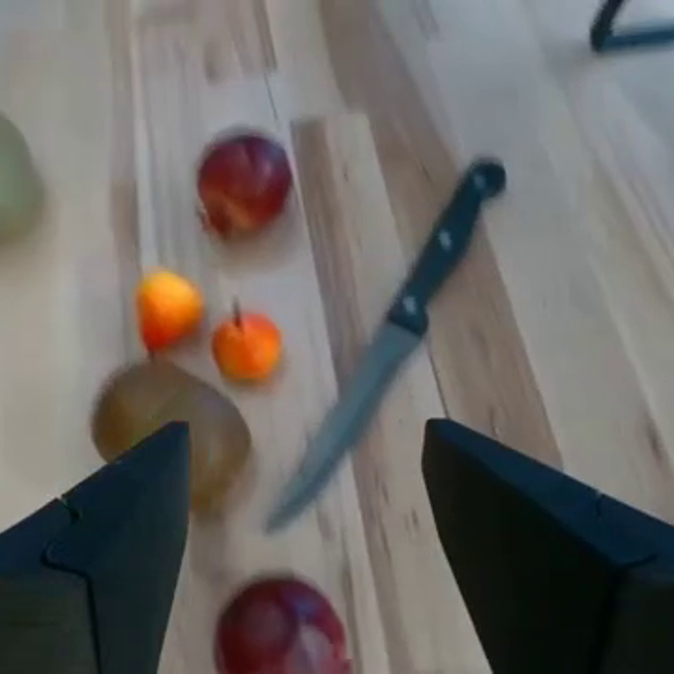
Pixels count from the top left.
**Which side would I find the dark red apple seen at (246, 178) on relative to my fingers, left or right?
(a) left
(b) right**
(a)

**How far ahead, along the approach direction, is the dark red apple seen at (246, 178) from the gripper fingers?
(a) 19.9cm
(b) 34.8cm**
(a)

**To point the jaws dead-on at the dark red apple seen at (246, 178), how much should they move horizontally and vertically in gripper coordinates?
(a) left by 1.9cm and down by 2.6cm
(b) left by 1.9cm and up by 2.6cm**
(b)

